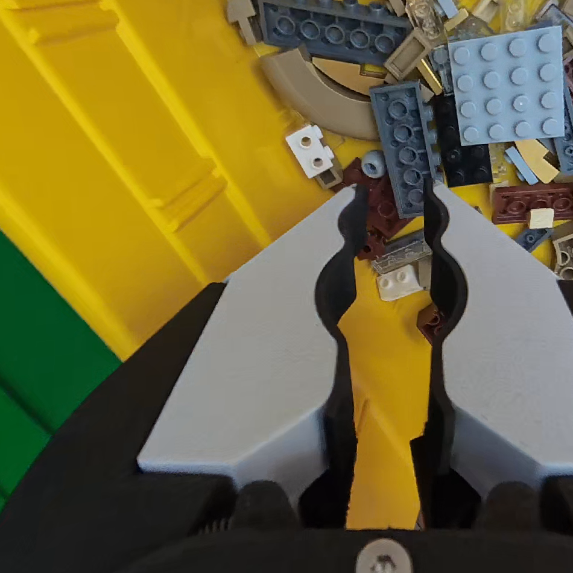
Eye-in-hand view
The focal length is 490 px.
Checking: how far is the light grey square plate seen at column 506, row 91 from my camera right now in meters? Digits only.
0.129

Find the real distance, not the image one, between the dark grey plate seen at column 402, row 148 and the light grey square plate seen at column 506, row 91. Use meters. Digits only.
0.038

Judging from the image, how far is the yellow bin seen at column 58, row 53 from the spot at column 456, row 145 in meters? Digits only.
0.110

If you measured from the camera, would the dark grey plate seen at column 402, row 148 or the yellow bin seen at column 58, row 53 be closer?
yellow bin

